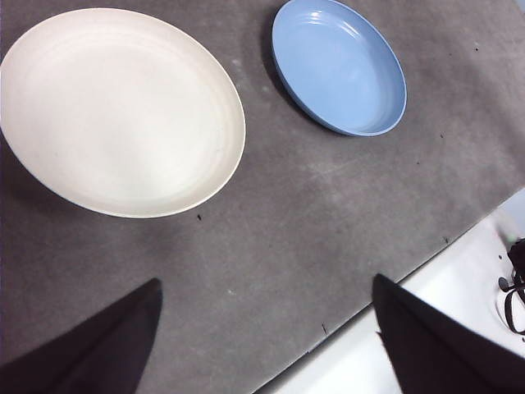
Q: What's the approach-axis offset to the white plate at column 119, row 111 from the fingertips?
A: Roughly 0.236 meters
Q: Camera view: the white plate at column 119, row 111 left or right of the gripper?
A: Left
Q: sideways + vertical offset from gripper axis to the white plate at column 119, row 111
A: 0.135 meters left; 0.026 meters up
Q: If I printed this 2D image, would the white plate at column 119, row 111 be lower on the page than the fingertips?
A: No
